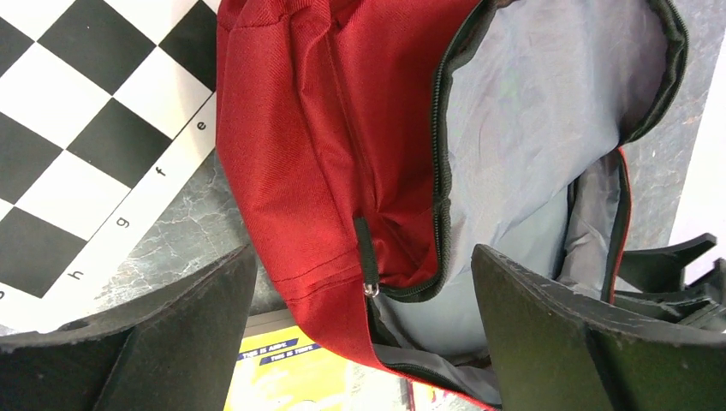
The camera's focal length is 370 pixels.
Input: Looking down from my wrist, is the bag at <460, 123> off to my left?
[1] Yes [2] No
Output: 2
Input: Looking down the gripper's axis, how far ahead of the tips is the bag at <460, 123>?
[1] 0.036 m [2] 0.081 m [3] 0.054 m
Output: 2
